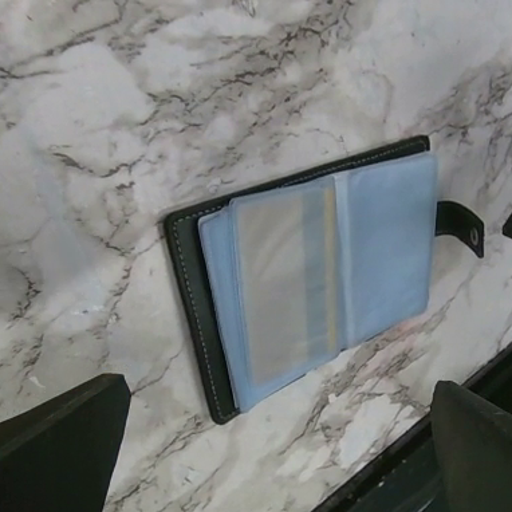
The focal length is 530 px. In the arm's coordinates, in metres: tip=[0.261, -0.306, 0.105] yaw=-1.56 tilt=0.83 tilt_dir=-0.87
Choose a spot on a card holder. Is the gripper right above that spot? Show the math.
Card holder: pixel (290, 264)
Spot straight below the gripper: (138, 312)
Gap right in the picture ≈ 0.070 m
Gap up in the picture ≈ 0.009 m
Picture right, in the arm's axes = (cos(yaw), sin(yaw)) = (cos(-1.56), sin(-1.56)) = (0.011, -1.000)
Picture up, in the arm's axes = (-sin(yaw), cos(yaw)) = (1.000, 0.011)
Move = gap right * picture right + gap up * picture up = 0.070 * (0.011, -1.000) + 0.009 * (1.000, 0.011) = (0.010, -0.070) m
New position = tip + move = (0.261, -0.306) + (0.010, -0.070) = (0.271, -0.376) m
Distance to move = sqrt(0.010^2 + (-0.070)^2) = 0.071 m
Lined up (within 0.02 m)? 0.071 >= 0.02, so no
